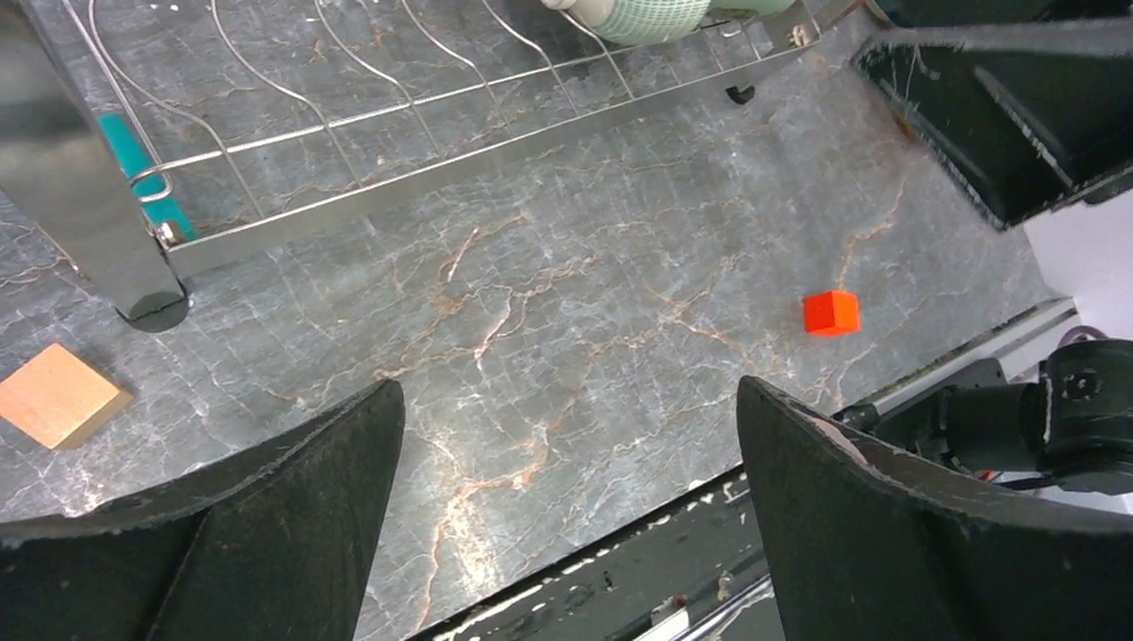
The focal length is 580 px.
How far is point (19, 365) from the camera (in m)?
0.20
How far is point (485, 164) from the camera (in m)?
0.30
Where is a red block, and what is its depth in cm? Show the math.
Location: (830, 314)
Edge pixels: (830, 291), (833, 335)
Size in pixels = √((833 − 830)² + (335 − 291)²) = 44 px
Physical size ≈ 3.0 cm
Distance from the camera = focal length × physical size ÷ size in pixels = 580 × 3.0 ÷ 44 = 39.5 cm
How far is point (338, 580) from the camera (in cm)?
10.7
